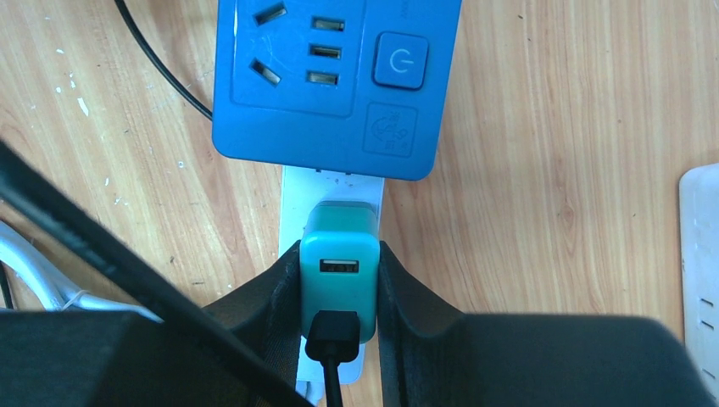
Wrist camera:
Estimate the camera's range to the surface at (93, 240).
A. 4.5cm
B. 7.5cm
A.
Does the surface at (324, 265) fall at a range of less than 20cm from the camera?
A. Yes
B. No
A.
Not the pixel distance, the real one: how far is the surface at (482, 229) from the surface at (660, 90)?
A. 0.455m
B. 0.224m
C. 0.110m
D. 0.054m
C.
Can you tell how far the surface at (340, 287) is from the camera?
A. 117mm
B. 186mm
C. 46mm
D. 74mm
A.
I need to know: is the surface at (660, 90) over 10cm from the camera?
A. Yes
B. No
A.
